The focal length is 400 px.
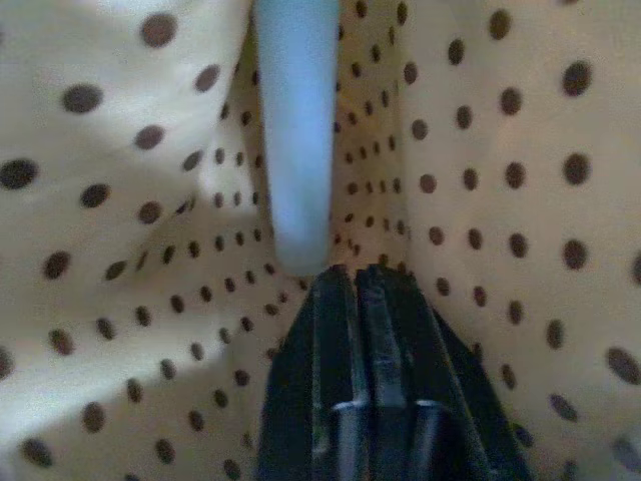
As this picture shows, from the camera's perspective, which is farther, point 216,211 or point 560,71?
point 216,211

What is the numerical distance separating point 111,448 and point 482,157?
0.279 ft

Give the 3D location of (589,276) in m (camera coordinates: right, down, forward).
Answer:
(0.042, 0.005, 0.060)

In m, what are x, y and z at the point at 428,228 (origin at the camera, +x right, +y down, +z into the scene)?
(0.025, -0.003, 0.087)

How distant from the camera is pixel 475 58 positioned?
0.068 m

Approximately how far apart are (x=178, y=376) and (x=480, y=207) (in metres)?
0.070

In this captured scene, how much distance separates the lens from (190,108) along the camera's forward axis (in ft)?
0.248

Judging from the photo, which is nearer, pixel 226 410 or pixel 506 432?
pixel 506 432

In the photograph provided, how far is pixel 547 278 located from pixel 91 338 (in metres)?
0.083

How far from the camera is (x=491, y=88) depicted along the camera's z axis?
0.220 ft

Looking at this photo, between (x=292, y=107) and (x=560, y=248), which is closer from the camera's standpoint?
(x=560, y=248)

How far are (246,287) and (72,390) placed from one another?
1.96 inches

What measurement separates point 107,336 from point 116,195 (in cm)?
2.8

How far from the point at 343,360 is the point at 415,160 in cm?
4.8

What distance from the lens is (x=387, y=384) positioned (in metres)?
0.061

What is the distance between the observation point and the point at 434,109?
7.9cm

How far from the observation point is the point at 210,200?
0.356ft

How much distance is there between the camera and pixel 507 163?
68 millimetres

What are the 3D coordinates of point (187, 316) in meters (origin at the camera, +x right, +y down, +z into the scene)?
(-0.031, 0.018, 0.095)

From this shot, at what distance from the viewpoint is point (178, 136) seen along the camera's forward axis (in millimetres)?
77

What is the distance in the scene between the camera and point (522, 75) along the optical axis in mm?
63
